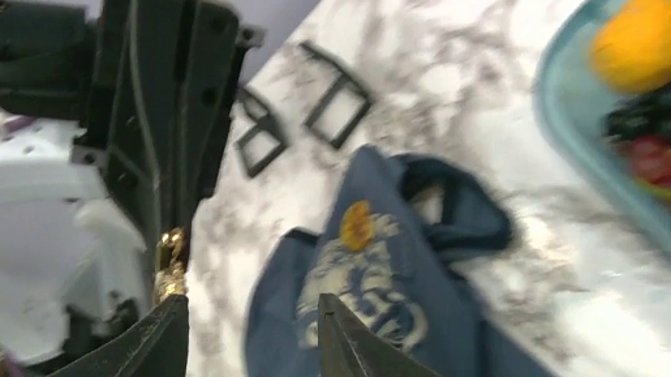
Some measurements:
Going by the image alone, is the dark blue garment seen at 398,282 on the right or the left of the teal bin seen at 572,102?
Left

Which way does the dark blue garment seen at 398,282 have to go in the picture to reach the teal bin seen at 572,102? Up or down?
Up

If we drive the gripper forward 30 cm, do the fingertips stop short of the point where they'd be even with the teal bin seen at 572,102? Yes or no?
No

